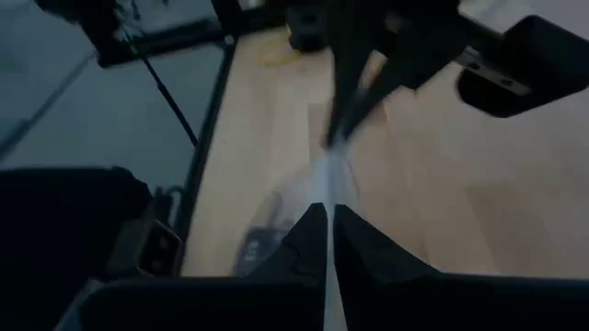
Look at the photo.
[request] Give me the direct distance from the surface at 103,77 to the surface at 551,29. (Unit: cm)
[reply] Roughly 269.6 cm.
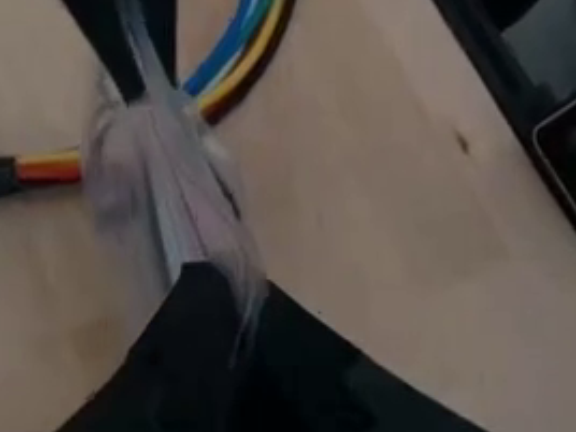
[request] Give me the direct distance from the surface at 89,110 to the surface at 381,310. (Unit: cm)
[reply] Roughly 14.1 cm.
